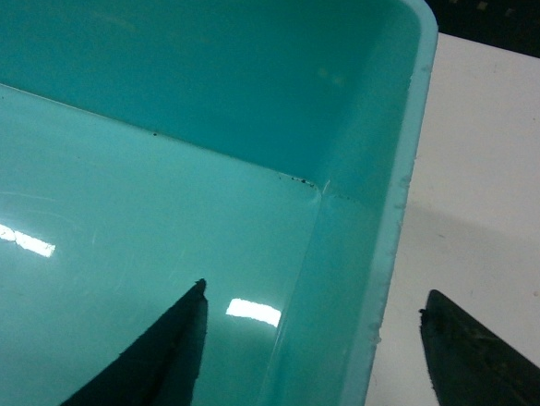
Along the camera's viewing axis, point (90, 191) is 17.2 cm out.
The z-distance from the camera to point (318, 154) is 15.7 cm.
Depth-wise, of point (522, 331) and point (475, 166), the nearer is point (522, 331).
